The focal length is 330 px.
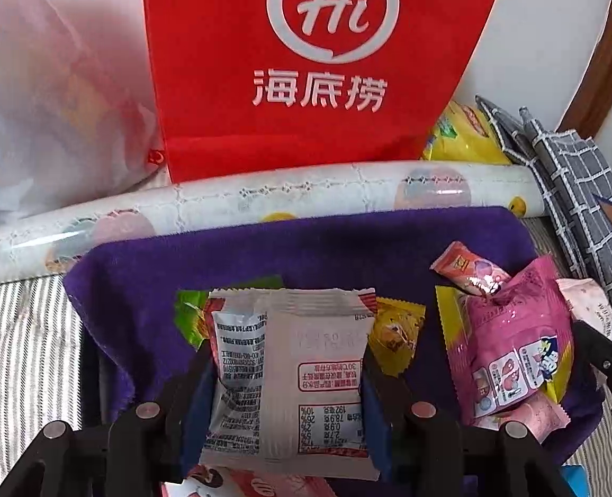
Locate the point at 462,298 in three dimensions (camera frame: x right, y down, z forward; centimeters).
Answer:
(10.7, 3.2, 20.1)

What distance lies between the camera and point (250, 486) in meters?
0.10

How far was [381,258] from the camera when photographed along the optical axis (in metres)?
0.23

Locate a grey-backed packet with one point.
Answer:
(290, 374)

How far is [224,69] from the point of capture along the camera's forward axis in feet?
0.58

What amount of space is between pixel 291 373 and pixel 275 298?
0.090 ft

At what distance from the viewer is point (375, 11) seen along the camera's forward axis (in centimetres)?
16.0

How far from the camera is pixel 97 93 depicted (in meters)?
0.17

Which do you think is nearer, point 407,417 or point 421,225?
point 407,417

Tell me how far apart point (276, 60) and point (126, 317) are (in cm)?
18.0

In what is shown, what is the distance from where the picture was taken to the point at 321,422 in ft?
0.28

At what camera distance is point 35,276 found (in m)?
0.17

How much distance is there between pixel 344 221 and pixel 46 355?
216 millimetres

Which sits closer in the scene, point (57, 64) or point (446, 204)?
point (57, 64)

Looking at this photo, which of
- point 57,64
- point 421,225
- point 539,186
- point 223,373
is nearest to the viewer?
point 223,373

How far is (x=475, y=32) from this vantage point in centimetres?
17.2

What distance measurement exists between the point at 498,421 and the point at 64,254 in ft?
0.93

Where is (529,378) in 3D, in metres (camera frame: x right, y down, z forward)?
(0.130, 0.072, 0.143)
